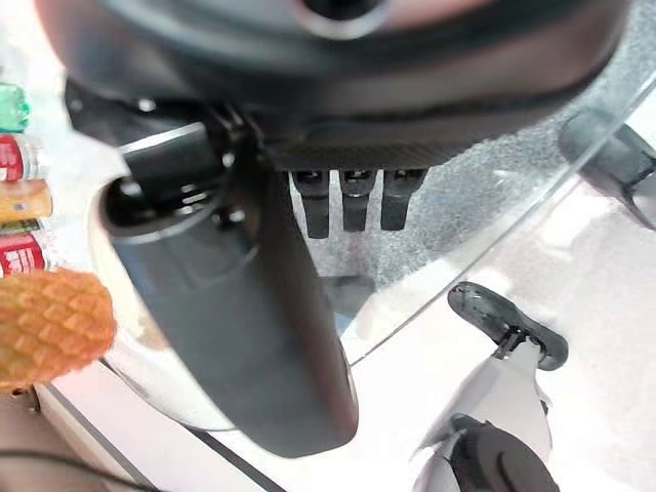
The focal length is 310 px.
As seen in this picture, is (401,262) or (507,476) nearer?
(507,476)

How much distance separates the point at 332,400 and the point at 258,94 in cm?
7.2

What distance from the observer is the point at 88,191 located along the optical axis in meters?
0.42

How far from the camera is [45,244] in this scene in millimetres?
433

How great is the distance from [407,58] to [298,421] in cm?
7.8

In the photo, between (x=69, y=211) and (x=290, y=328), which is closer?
(x=290, y=328)

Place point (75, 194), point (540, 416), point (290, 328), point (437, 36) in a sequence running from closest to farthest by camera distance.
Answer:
point (437, 36), point (290, 328), point (540, 416), point (75, 194)

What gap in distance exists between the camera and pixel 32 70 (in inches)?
17.08

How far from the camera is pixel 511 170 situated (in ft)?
1.57

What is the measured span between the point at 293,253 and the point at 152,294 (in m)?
0.03

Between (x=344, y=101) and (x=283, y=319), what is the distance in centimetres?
4.0

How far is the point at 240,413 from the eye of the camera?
0.235ft

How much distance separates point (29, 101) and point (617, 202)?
832mm

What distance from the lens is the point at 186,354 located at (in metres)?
0.06

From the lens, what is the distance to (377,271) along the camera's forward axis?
0.61 m

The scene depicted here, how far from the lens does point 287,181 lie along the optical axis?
0.07 metres

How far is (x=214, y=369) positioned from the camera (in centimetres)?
6.2

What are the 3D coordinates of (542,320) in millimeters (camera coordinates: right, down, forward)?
(371, 112, 527)

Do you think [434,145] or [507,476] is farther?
[507,476]

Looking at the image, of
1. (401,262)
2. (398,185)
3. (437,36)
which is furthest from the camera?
(401,262)

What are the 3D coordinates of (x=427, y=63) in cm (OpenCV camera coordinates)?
(1.3, -2.5, 4.0)

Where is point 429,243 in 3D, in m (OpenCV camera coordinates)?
(0.189, -0.021, 0.559)
